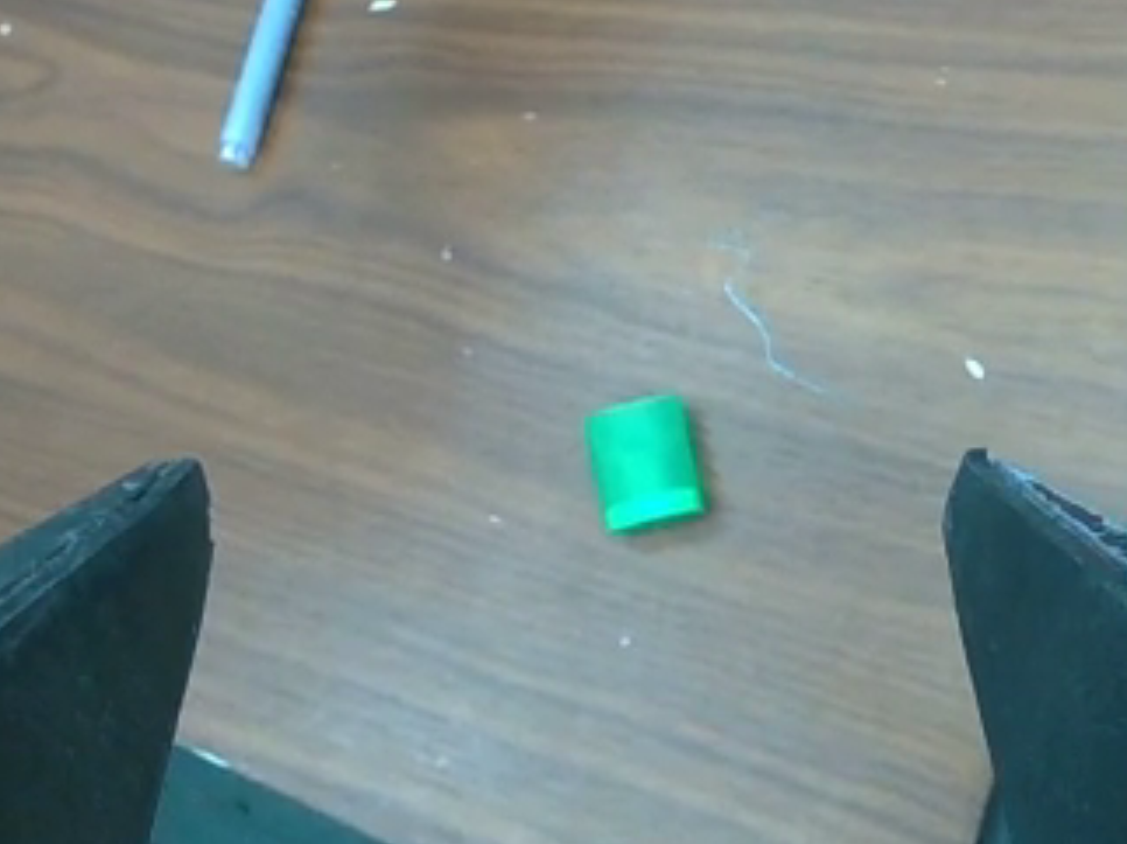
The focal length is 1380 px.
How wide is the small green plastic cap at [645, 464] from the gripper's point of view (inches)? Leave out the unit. 1.1
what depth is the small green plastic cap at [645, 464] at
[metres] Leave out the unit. 0.347
